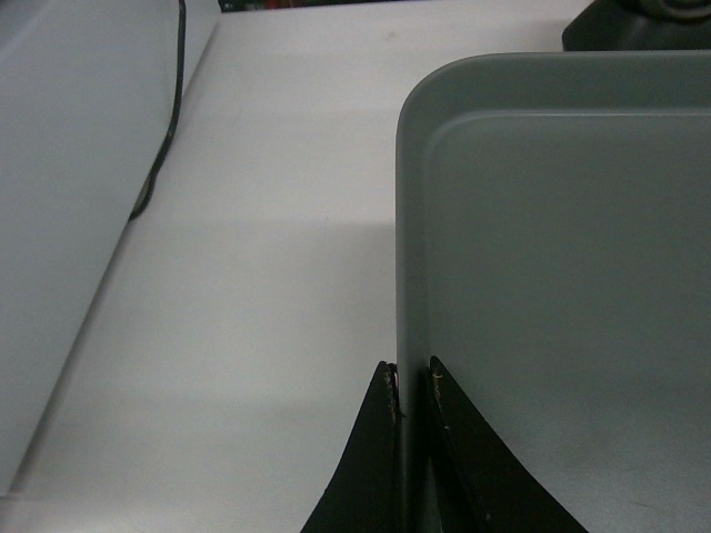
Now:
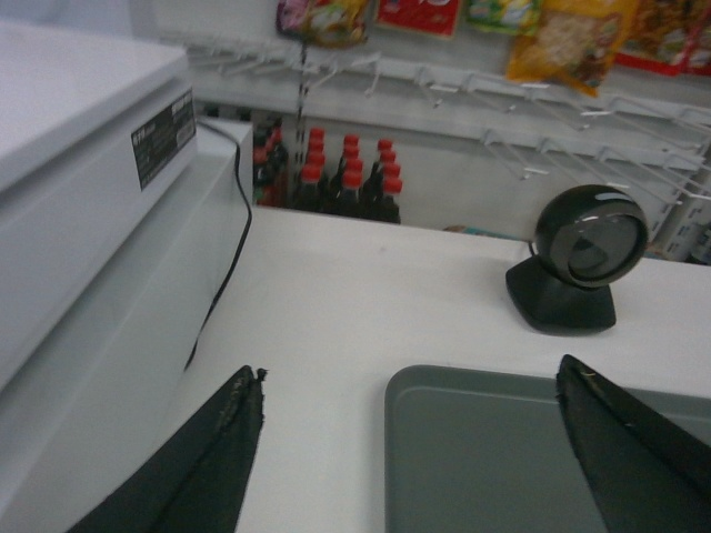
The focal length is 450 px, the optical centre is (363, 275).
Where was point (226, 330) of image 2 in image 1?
[186, 166]
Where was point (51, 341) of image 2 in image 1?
out of view
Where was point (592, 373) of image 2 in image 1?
on the gripper
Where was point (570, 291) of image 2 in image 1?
[660, 32]
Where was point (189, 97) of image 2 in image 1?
out of view
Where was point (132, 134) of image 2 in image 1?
out of view
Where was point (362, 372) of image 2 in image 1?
[355, 192]
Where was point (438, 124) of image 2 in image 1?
out of view
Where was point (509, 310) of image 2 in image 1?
hidden
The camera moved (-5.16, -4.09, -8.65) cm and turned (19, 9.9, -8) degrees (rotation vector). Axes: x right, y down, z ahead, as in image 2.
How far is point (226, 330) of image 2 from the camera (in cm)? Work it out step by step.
In image 1: (186, 166)
Lens distortion: small
Without the rotation = (186, 166) rotated by (-19, -9.9, 8) degrees = (104, 284)
Disparity in x = 104 - 226 = -122 px
Pixels from centre = 104 - 363 = -259 px
Depth = (focal length · move right - pixels from centre · move ahead) / disparity = (450 · (-5.16) - (-259) · (-8.65)) / (-122) = (-2322 - 2240.35) / (-122) = -4562.35 / (-122) = 37.4 cm
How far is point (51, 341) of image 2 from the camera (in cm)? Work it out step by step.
In image 1: out of view, so can't triangulate
Depth ≈ 19.4 cm
